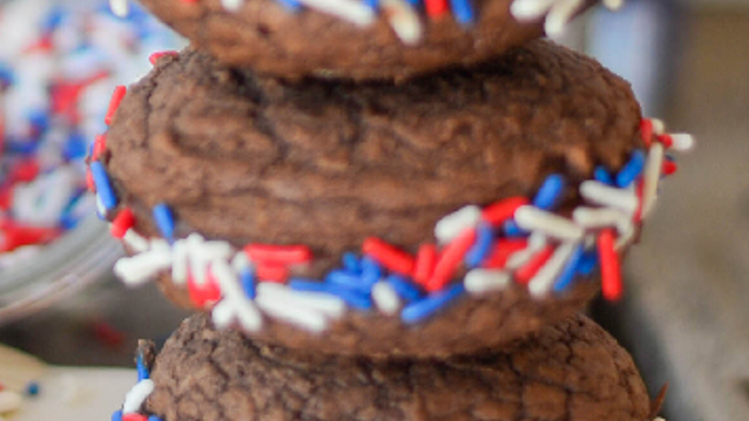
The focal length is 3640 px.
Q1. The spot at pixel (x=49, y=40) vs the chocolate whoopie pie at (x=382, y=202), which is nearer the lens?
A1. chocolate whoopie pie at (x=382, y=202)

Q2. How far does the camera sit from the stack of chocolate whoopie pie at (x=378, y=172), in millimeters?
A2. 390

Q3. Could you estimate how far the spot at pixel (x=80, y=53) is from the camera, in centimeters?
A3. 54.7

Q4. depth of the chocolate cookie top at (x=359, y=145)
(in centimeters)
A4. 39.3

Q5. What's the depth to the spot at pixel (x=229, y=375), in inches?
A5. 16.5

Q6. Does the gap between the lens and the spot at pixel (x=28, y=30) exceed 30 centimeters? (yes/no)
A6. Yes.

